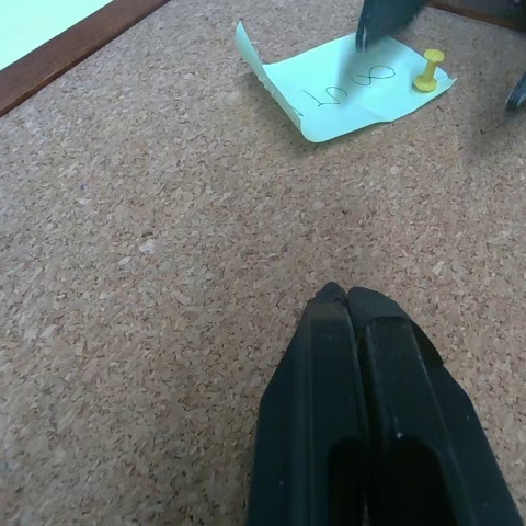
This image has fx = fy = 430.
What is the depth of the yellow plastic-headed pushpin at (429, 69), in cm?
14.0
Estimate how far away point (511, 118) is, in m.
0.145
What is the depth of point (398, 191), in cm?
12.6
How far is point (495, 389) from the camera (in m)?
0.095
